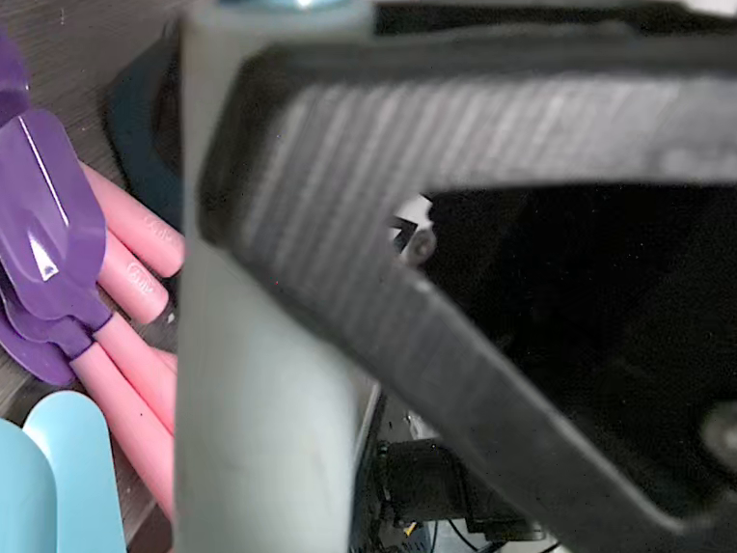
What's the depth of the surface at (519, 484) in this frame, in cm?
~7.1 cm
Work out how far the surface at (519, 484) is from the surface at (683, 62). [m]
~0.038 m
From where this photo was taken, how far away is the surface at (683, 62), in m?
~0.063 m
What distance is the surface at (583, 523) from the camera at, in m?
~0.075 m
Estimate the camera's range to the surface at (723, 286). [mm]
~83 mm
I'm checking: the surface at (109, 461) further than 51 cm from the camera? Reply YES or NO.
NO
